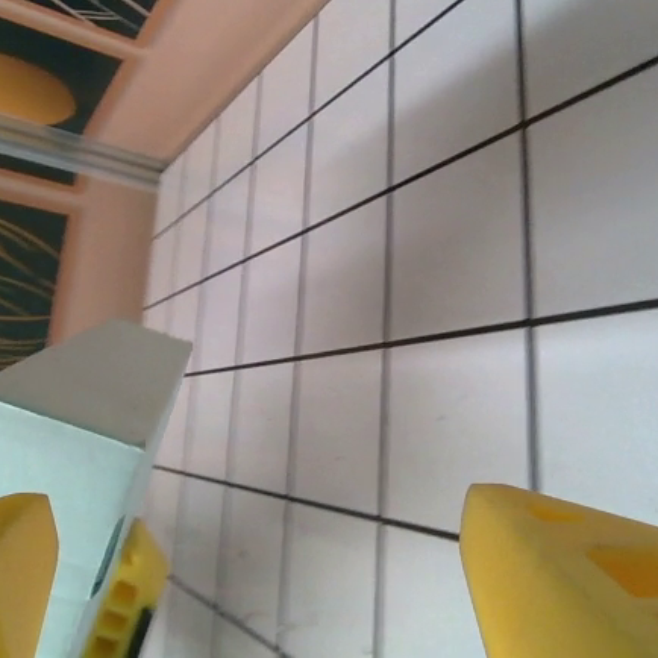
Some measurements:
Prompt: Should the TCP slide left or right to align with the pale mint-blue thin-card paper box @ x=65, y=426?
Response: Should be left.

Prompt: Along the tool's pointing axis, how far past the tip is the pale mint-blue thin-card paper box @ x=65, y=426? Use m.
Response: About 0.035 m along the axis.

